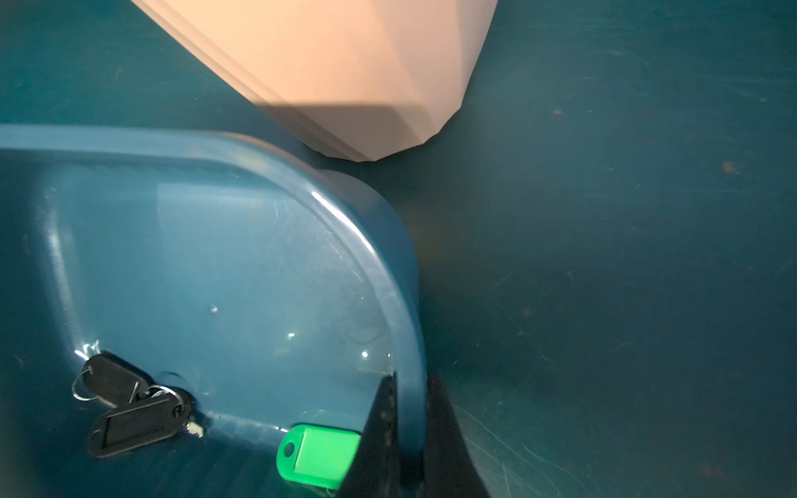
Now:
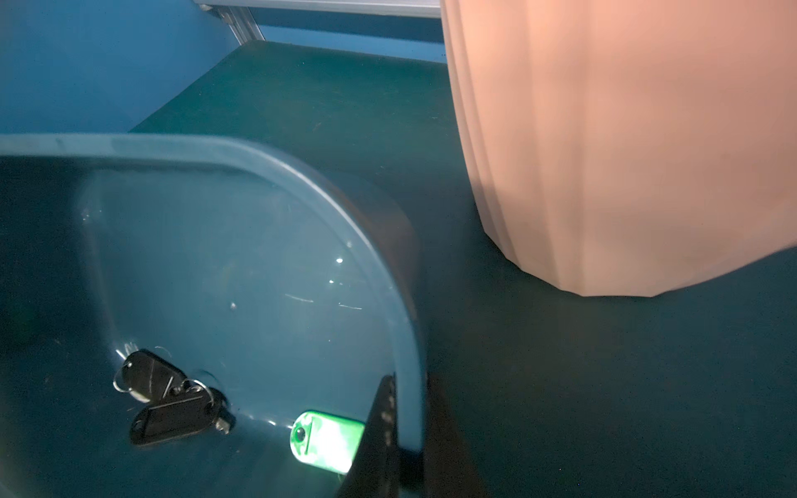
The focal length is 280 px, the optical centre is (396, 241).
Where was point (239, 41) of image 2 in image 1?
out of view
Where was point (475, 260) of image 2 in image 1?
hidden
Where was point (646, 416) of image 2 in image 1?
[411, 238]
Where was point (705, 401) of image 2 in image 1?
[449, 213]
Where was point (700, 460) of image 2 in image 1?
[442, 253]
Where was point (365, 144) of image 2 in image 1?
[169, 75]
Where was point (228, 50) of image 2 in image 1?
out of view
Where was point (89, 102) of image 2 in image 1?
out of view
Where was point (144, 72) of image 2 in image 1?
out of view
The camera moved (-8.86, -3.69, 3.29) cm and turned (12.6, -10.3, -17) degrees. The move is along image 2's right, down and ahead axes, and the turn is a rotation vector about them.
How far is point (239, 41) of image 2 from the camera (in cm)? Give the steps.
Match in image 1: out of view, so can't triangulate
Depth ≈ 49.3 cm
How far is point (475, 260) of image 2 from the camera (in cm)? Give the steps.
Match in image 1: hidden, so can't triangulate
Depth ≈ 20.1 cm
